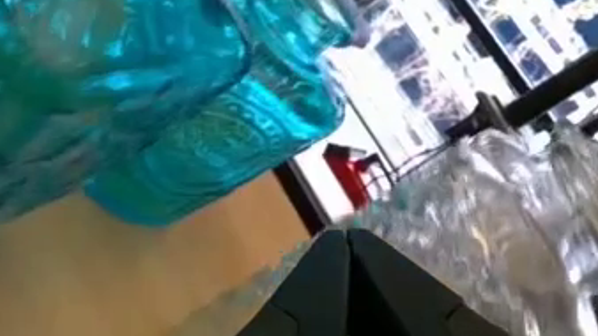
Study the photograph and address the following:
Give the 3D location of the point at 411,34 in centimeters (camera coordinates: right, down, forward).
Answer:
(62.3, -74.6, 318.6)

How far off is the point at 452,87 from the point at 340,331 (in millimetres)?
3207

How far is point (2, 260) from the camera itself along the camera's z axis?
15.6 centimetres

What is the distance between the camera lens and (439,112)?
317.3 cm

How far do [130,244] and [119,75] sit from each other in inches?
4.57

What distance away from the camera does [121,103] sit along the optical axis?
0.308ft

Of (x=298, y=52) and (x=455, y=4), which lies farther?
(x=455, y=4)

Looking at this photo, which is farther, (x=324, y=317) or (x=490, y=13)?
(x=490, y=13)

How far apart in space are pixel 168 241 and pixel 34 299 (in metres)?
0.060

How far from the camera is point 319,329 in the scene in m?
0.067

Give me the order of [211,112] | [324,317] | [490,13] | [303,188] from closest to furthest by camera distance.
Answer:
1. [324,317]
2. [211,112]
3. [303,188]
4. [490,13]

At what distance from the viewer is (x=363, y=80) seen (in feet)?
10.833

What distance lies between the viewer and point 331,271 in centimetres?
8.5

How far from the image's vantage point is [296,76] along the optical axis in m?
0.172

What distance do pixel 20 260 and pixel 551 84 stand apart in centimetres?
96.6

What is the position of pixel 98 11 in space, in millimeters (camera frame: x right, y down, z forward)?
(-31, -24, 88)

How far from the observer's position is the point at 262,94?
16.9cm

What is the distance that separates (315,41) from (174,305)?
0.326 ft

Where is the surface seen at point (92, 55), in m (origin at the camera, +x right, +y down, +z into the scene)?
(-0.032, -0.017, 0.087)

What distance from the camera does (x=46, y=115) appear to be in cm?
8.6

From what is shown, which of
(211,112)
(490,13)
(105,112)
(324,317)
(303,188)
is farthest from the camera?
(490,13)

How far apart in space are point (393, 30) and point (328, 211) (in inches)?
109.29

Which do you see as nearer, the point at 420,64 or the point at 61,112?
the point at 61,112
